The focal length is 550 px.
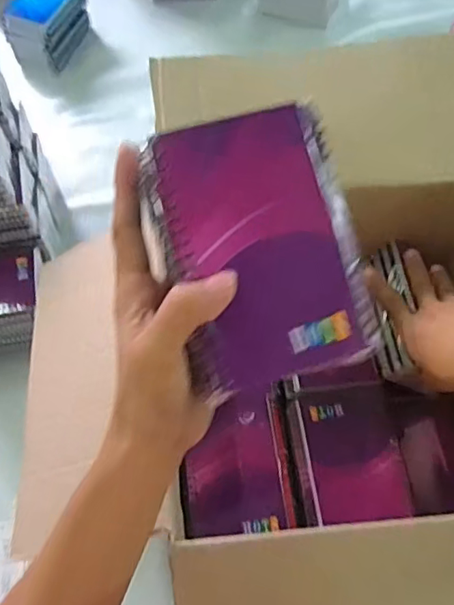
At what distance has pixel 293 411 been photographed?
1.656 ft

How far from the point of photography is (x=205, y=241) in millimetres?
266

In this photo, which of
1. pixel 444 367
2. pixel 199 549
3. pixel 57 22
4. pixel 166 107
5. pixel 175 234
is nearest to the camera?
pixel 175 234

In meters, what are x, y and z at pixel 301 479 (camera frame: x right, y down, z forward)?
(0.065, 0.157, 0.469)

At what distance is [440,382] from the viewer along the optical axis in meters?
0.43

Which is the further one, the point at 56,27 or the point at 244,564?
the point at 56,27

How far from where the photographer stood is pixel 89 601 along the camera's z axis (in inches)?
11.34

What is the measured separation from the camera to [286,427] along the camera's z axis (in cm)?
49.5

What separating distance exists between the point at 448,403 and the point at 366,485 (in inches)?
5.63

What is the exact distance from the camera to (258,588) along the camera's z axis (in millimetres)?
339

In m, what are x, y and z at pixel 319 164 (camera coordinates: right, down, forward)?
(0.046, -0.068, 0.279)

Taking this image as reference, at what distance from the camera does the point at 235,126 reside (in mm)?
281

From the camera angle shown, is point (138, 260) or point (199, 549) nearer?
point (138, 260)

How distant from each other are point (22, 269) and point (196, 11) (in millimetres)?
823

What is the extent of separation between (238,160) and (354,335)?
105mm

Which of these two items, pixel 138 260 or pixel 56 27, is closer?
pixel 138 260

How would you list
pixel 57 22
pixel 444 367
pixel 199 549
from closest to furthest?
pixel 199 549, pixel 444 367, pixel 57 22

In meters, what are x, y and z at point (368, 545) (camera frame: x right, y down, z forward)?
(0.091, 0.158, 0.343)

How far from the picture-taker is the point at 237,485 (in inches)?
18.12

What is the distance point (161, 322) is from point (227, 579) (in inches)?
7.59

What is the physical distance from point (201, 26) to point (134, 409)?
3.670ft

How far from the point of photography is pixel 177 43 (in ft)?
3.81

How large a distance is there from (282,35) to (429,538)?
106.7 cm
